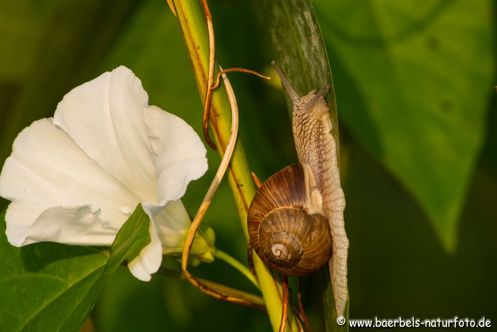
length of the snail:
0.082 m
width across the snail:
0.029 m
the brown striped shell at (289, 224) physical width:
0.033 m
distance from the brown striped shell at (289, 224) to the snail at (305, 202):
0.010 m
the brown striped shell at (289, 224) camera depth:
0.245 m
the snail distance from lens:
0.251 m
